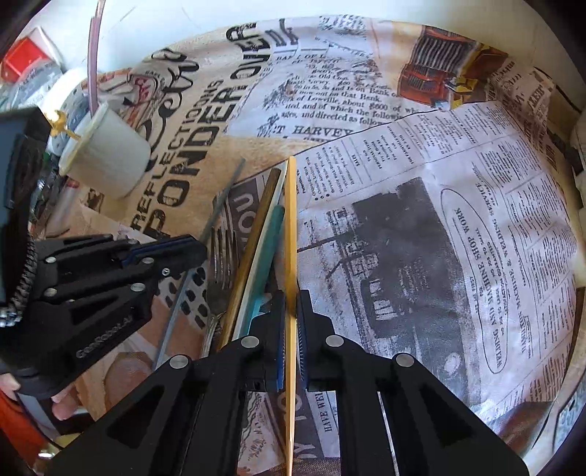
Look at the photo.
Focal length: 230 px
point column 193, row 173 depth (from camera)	18.5 centimetres
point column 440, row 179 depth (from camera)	12.5 centimetres
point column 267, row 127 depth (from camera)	17.7 centimetres
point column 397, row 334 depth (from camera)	10.8 centimetres
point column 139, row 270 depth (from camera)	10.1 centimetres
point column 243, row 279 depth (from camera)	13.7 centimetres
